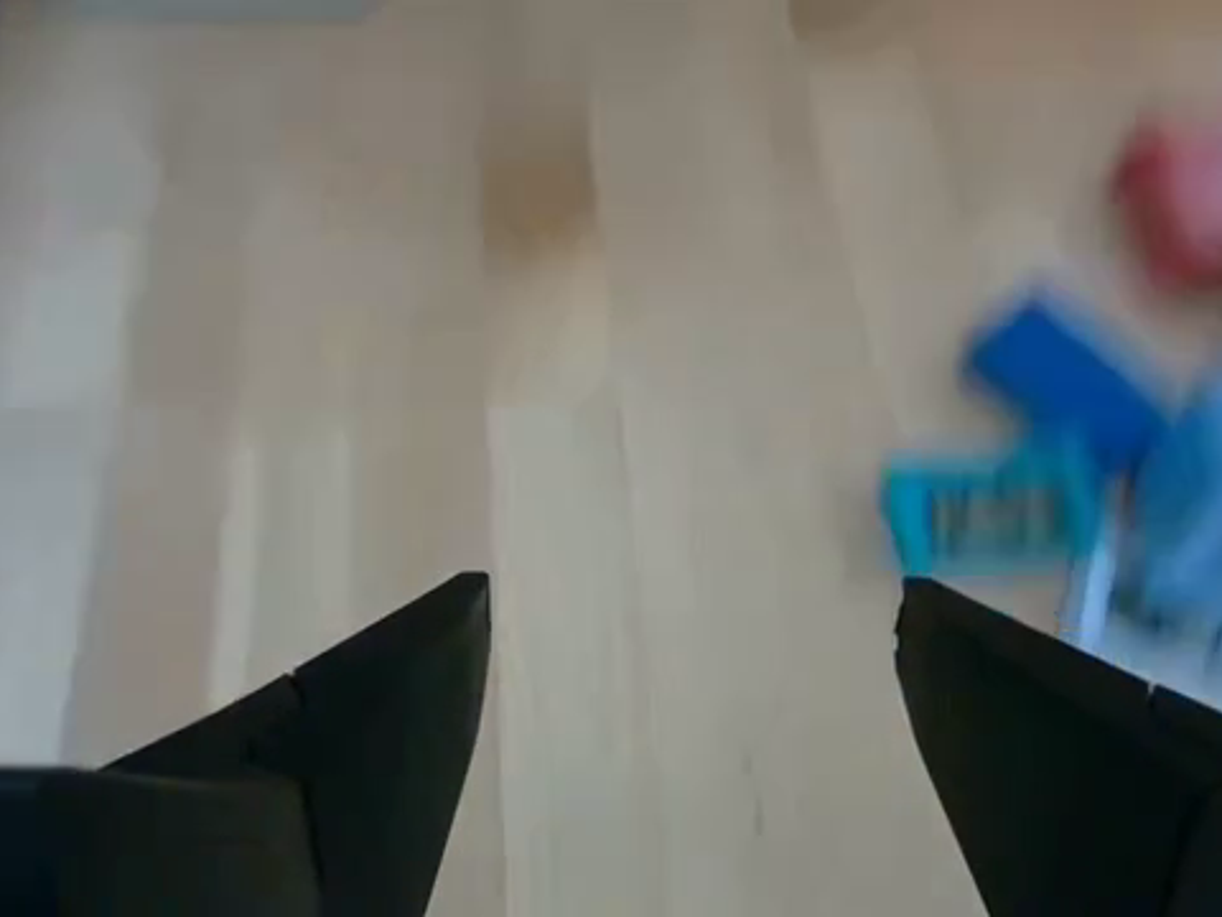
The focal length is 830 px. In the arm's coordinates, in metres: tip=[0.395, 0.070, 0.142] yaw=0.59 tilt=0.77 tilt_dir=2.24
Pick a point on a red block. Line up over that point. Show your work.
Red block: pixel (1220, 202)
Spot straight below the gripper: (693, 736)
Offset right in the image ~ 0.187 m
Offset up in the image ~ 0.167 m
Image right, in the arm's axes = (cos(yaw), sin(yaw)) = (cos(0.59), sin(0.59)) = (0.831, 0.556)
Image up, in the arm's axes = (-sin(yaw), cos(yaw)) = (-0.556, 0.831)
Move = offset right * image right + offset up * image up = 0.187 * (0.831, 0.556) + 0.167 * (-0.556, 0.831) = (0.063, 0.243) m
Target = tip + move = (0.395, 0.070) + (0.063, 0.243) = (0.458, 0.313) m
Length of the move = sqrt(0.063**2 + 0.243**2) = 0.251 m
Lined up to begin with (within 0.02 m)? 0.251 >= 0.02, so no
